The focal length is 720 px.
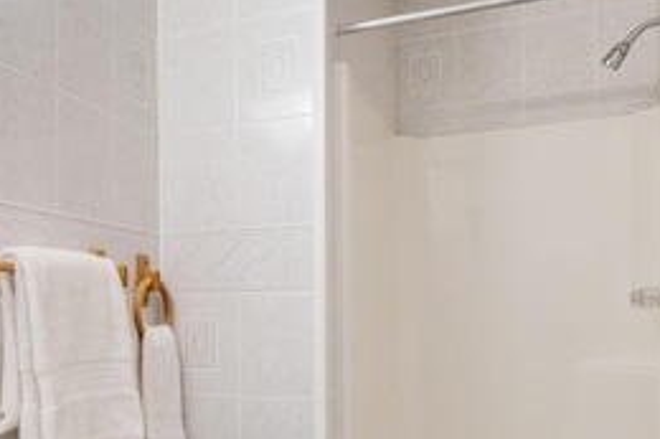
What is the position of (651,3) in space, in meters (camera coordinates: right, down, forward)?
(0.90, -0.60, 2.36)

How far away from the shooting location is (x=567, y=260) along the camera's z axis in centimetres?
232

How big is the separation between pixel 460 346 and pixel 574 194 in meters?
0.57

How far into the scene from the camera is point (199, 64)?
67.8 inches

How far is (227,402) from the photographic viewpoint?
1.59 meters

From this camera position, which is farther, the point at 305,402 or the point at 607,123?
the point at 607,123

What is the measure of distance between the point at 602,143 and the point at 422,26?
0.68 meters

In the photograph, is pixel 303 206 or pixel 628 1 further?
pixel 628 1

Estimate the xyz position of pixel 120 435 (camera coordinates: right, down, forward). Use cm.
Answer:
(-39, 40, 126)

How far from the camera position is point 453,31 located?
2.51 metres

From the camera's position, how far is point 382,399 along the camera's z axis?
203 centimetres

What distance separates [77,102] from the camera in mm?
1414

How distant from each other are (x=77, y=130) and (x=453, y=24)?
4.86 ft

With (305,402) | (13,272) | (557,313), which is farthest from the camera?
(557,313)

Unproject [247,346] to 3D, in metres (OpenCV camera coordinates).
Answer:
(-0.19, 0.29, 1.60)

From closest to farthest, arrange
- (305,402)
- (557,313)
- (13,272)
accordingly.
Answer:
(13,272)
(305,402)
(557,313)

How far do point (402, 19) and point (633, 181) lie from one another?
0.94 meters

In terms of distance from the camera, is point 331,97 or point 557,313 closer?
point 331,97

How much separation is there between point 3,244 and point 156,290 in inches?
19.0

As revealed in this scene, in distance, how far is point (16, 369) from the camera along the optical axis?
1.11 m

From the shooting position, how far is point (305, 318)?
61.8 inches

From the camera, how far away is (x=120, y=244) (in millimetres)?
1521

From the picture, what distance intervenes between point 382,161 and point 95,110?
960mm
